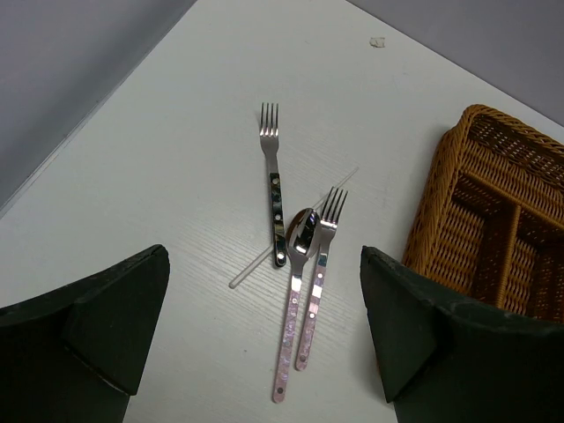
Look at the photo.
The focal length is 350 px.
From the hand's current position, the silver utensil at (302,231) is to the right.
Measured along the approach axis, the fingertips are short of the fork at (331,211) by 20 centimeters.
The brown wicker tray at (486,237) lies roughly 42 centimeters from the fingertips.
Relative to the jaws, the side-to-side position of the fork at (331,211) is 8 centimeters to the right.
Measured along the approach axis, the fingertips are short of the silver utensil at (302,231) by 16 centimeters.
